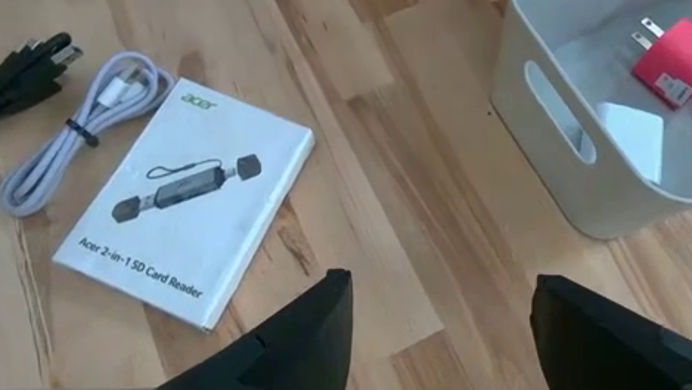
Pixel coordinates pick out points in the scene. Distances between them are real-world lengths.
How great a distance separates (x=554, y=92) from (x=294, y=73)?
156 mm

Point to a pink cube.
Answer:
(682, 64)

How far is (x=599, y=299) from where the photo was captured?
83 millimetres

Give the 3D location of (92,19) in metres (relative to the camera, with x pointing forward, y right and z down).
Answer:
(0.326, -0.161, -0.112)

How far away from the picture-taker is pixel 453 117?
0.950 feet

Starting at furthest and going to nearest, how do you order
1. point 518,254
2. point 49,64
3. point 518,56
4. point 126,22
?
point 126,22, point 49,64, point 518,254, point 518,56

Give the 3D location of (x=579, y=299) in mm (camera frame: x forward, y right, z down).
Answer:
(83, 43, 19)

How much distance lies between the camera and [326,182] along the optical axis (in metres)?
0.28

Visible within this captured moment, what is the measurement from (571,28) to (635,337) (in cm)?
27.6

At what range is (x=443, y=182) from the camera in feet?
0.90

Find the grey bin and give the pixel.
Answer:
(571, 130)

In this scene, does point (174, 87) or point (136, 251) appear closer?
point (136, 251)

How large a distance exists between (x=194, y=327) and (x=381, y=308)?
3.71 inches

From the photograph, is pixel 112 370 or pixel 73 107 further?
pixel 73 107

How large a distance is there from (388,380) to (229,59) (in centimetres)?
21.4

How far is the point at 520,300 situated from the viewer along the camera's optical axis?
0.24 metres

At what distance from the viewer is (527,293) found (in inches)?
9.70

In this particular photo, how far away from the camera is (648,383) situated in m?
0.06

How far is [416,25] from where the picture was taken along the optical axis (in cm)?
31.8
